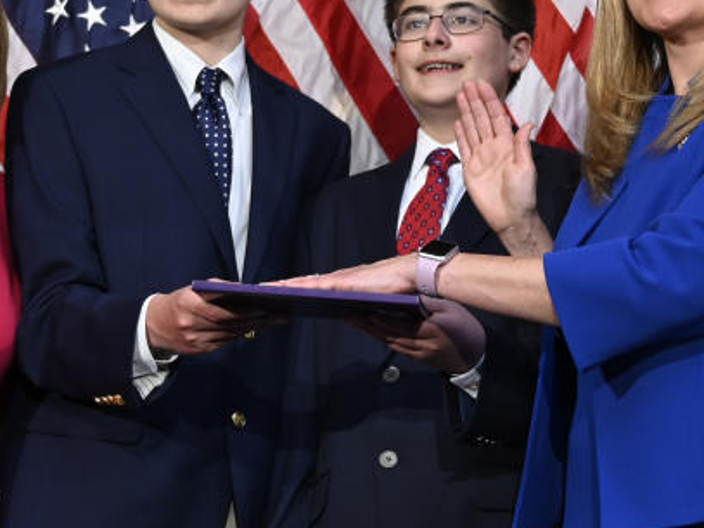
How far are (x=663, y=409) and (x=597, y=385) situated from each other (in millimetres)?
132

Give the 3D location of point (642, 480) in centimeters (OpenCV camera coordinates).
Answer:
(35, 26, 209)

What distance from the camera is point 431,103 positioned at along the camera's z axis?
9.80 feet

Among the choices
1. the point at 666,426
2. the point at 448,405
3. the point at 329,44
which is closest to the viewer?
the point at 666,426

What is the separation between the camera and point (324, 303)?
2.13m

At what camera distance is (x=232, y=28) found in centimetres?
296

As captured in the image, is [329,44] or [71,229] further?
[329,44]

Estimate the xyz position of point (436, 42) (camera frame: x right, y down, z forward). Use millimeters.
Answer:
(150, -394, 3056)

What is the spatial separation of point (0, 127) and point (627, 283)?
7.02ft

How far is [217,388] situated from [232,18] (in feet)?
2.17

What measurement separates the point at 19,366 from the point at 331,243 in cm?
55

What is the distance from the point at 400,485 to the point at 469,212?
18.2 inches

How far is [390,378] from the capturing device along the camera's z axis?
2.73 metres

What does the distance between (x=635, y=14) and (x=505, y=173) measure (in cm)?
28

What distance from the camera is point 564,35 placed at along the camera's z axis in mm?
4083

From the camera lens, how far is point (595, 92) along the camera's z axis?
2.45 m

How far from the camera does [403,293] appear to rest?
2.30m

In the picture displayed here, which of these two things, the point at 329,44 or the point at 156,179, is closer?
the point at 156,179

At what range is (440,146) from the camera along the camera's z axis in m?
2.95

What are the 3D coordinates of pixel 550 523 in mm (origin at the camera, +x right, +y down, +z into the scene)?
(276, 361, 2423)

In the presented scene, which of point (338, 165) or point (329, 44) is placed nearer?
point (338, 165)

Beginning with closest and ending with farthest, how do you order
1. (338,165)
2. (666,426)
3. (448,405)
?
(666,426) → (448,405) → (338,165)

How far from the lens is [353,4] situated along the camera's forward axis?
4.19 meters
